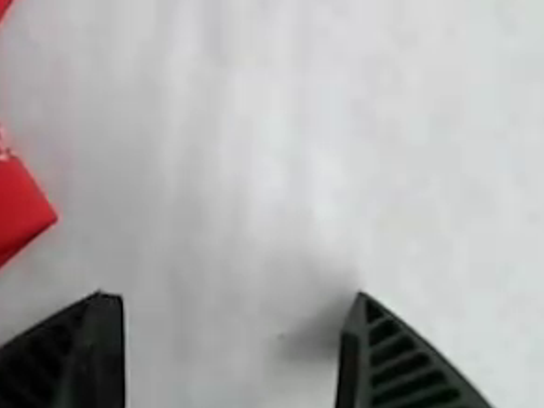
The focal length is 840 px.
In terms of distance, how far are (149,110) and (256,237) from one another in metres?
0.025

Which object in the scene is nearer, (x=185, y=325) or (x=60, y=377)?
(x=60, y=377)

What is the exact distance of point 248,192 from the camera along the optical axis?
124mm

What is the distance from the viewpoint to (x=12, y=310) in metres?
0.129

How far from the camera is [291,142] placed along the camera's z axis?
0.123 m

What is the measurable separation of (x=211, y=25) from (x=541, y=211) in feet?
0.174

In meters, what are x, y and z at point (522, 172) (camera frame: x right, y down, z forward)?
(0.034, -0.004, 0.122)

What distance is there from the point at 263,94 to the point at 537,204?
1.61 inches

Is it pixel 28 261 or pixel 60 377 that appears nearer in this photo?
pixel 60 377

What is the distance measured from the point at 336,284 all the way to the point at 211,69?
1.43 inches

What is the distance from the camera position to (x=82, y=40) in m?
0.123

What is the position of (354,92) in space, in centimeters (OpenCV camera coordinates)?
(1.2, -1.6, 12.2)

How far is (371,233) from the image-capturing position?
124 millimetres

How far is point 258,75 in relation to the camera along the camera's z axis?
0.122 meters

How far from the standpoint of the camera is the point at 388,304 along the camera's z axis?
12.5 cm

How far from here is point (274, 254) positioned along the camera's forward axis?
0.411ft

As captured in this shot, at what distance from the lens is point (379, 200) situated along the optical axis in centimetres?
12.3

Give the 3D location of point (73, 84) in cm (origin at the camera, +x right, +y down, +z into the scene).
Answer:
(-3.0, -1.8, 12.4)

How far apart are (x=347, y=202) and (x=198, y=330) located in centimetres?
3.0
